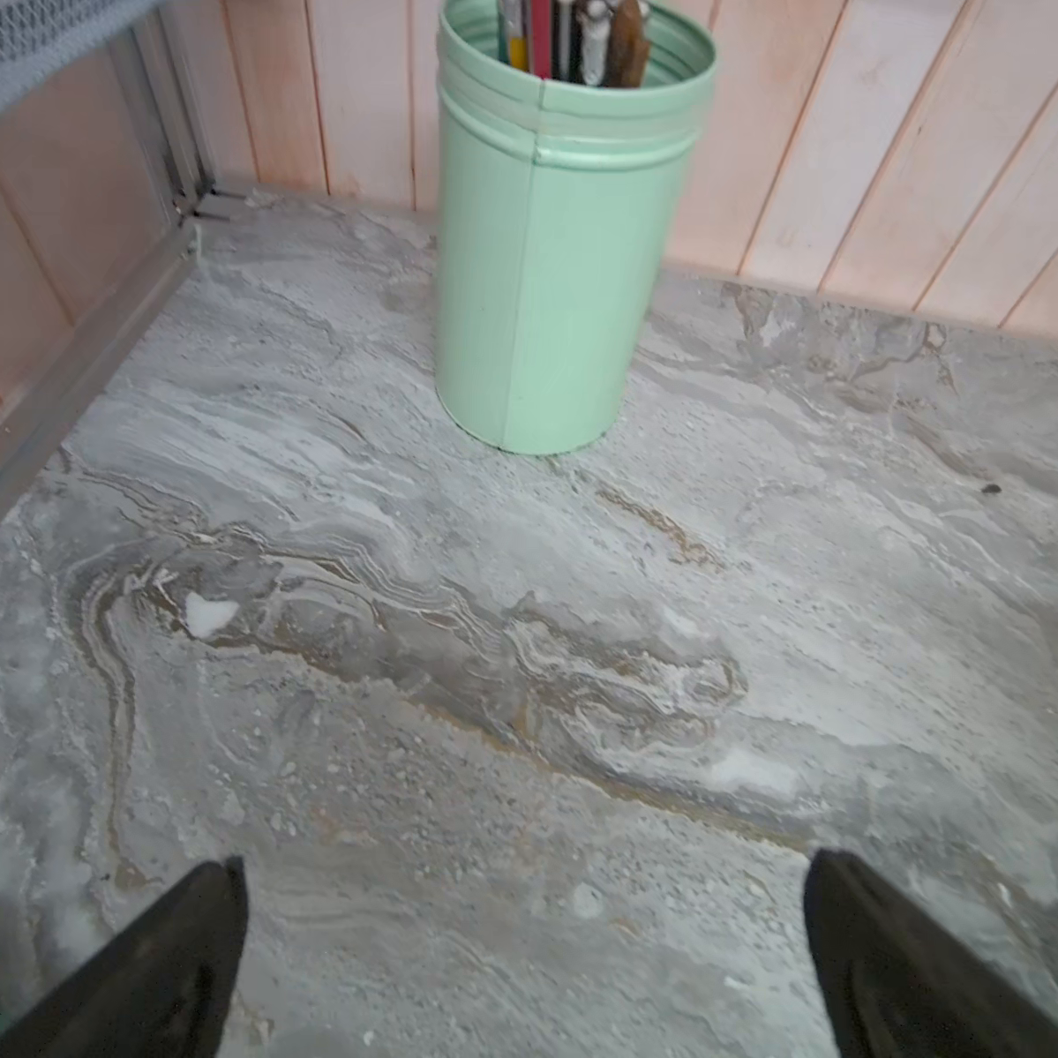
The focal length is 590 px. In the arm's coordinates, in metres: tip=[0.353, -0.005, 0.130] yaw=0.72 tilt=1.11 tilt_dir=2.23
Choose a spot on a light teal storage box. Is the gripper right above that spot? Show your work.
Light teal storage box: pixel (560, 159)
Spot straight below the gripper: (484, 945)
Error right in the picture ≈ 0.010 m
Error up in the picture ≈ 0.195 m
Picture right, in the arm's axes = (cos(yaw), sin(yaw)) = (cos(0.72), sin(0.72)) = (0.752, 0.659)
Picture up, in the arm's axes = (-sin(yaw), cos(yaw)) = (-0.659, 0.752)
Move = error right × picture right + error up × picture up = 0.010 × (0.752, 0.659) + 0.195 × (-0.659, 0.752) = (-0.121, 0.153) m
New position = tip + move = (0.353, -0.005) + (-0.121, 0.153) = (0.232, 0.148) m
Distance to move = √((-0.121)² + 0.153²) = 0.195 m
Lined up (within 0.02 m)? 0.195 ≥ 0.02, so no
